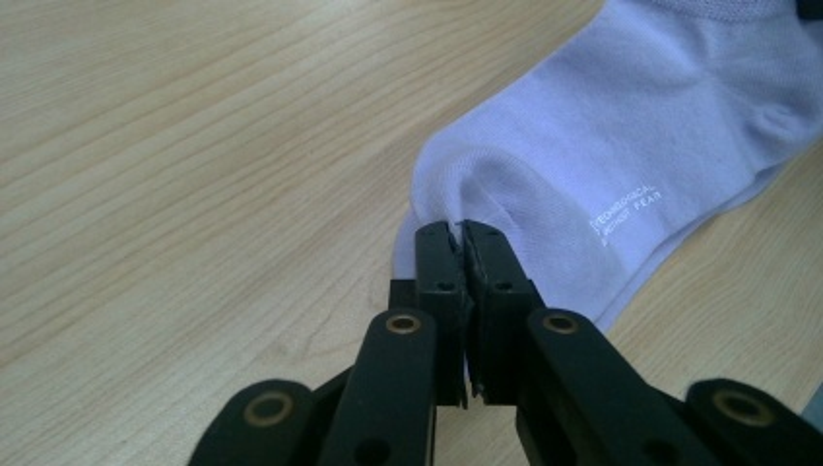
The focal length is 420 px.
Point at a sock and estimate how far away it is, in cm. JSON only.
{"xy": [649, 127], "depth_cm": 17.0}
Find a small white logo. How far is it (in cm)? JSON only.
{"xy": [641, 199], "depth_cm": 16.5}
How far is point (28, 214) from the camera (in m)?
0.153
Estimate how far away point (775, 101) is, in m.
0.171
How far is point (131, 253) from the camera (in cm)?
15.1
